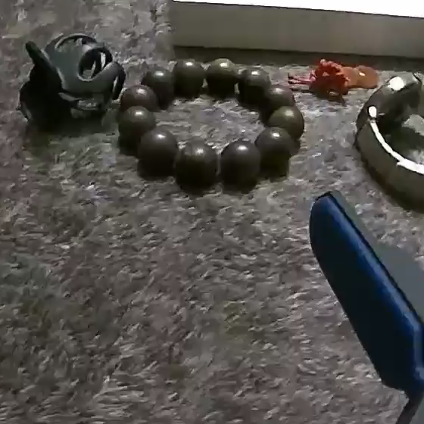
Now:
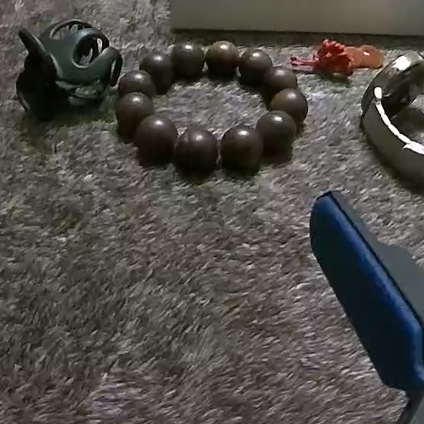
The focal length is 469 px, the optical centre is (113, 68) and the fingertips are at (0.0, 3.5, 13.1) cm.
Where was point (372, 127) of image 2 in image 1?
[366, 144]
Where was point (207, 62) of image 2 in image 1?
[206, 79]
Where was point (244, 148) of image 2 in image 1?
[242, 163]
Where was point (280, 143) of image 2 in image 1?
[277, 158]
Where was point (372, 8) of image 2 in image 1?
[368, 30]
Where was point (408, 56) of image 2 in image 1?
[402, 77]
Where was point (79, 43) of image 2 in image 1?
[84, 56]
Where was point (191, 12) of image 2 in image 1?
[191, 29]
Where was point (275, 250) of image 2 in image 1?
[272, 260]
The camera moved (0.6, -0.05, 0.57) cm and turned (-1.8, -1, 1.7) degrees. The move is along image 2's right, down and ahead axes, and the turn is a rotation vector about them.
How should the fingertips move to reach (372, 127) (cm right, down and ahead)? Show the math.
In image 1: (366, 144)
Lens distortion: too large to triangulate
Depth by eye ≈ 20.0 cm
Right of the camera ≈ 12.4 cm
Down from the camera ≈ 2.8 cm
From the fingertips = (right, down, depth) - fingertips = (12.4, 2.8, 20.0) - (0.0, 3.5, 13.1) = (12.4, -0.7, 6.9) cm
Between the fingers? no
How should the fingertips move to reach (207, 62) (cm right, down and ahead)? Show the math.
In image 1: (206, 79)
Lens distortion: small
Corrected for the turn = (206, 79) rotated by (1.8, 1, -1.7) degrees = (215, 61)
Disparity in x = 215 - 207 = 8 px, too small to triangulate
Depth by eye ≈ 25.9 cm
Right of the camera = (x - centre x) · depth / focal length = (207 - 113) · 25.9 / 469 = 5.2 cm
Down from the camera = (y - centre y) · depth / focal length = (62 - 68) · 25.9 / 469 = -0.3 cm
From the fingertips = (right, down, depth) - fingertips = (5.2, -0.3, 25.9) - (0.0, 3.5, 13.1) = (5.2, -3.8, 12.8) cm
Between the fingers? no
